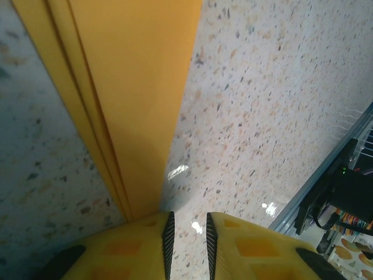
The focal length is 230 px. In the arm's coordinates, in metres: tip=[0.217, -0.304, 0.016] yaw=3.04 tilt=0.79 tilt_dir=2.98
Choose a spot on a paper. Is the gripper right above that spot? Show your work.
Paper: at (134, 99)
Spot straight below the gripper: (177, 213)
Gap right in the image ≈ -0.014 m
Gap up in the image ≈ 0.055 m
Image right, in the arm's axes = (cos(yaw), sin(yaw)) = (cos(3.04), sin(3.04)) = (-0.995, 0.101)
Image up, in the arm's axes = (-sin(yaw), cos(yaw)) = (-0.101, -0.995)
Move = gap right · image right + gap up · image up = -0.014 · (-0.995, 0.101) + 0.055 · (-0.101, -0.995) = (0.008, -0.056) m
Goal = tip + move = (0.217, -0.304) + (0.008, -0.056) = (0.225, -0.360) m
Distance to move = √(0.008² + (-0.056)²) = 0.057 m
Lined up (within 0.02 m)? 0.057 ≥ 0.02, so no
